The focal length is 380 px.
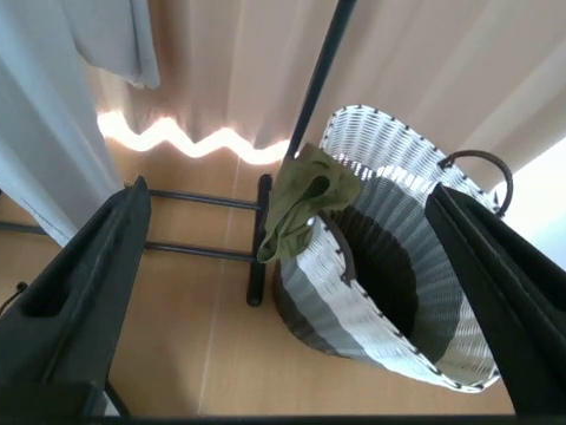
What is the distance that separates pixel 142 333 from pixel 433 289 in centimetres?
66.5

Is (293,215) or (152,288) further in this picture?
(152,288)

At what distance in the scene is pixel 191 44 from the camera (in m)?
0.80

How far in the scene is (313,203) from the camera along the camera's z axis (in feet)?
1.87

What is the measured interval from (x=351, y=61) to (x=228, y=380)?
0.78m

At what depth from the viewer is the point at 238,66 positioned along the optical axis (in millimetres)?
874

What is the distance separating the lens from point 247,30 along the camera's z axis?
2.538 ft

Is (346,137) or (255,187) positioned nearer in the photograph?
(346,137)

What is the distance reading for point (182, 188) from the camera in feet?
3.58

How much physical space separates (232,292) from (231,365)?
17.3 centimetres

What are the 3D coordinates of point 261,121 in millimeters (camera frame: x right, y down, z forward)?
(-61, -252, 1057)

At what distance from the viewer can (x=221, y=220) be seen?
1.05 metres

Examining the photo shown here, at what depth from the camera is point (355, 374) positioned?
950 mm

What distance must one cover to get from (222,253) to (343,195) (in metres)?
0.50

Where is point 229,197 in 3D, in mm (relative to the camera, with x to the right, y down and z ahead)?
(-156, -43, 1107)

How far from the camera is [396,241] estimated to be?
36.60 inches

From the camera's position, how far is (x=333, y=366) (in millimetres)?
948

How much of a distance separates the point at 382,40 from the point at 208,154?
1.881 ft

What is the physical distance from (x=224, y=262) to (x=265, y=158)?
35.5 centimetres

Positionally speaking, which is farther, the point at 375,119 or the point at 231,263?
the point at 231,263

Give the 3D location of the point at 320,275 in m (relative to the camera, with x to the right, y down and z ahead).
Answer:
(0.061, 0.104, 0.640)
